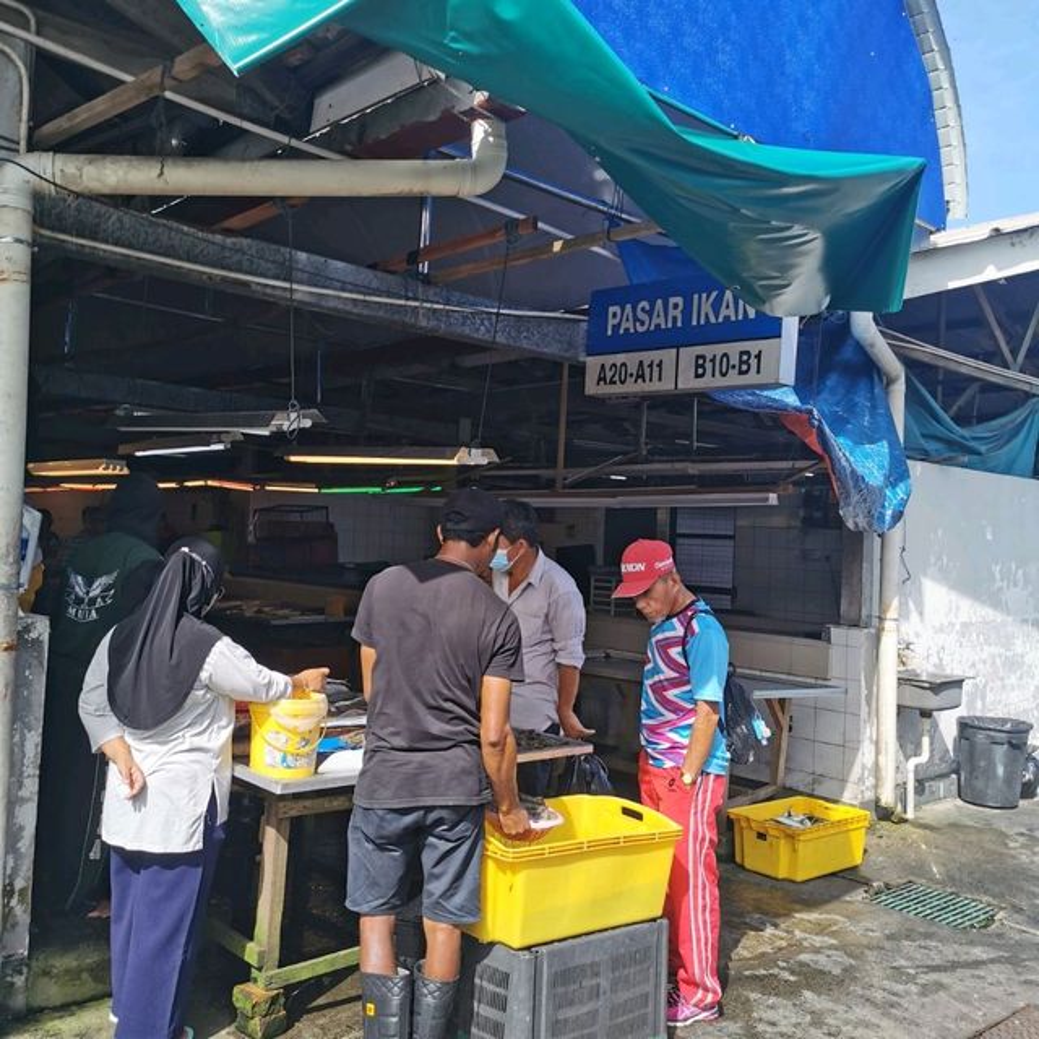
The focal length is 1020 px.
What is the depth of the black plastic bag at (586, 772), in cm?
531.6
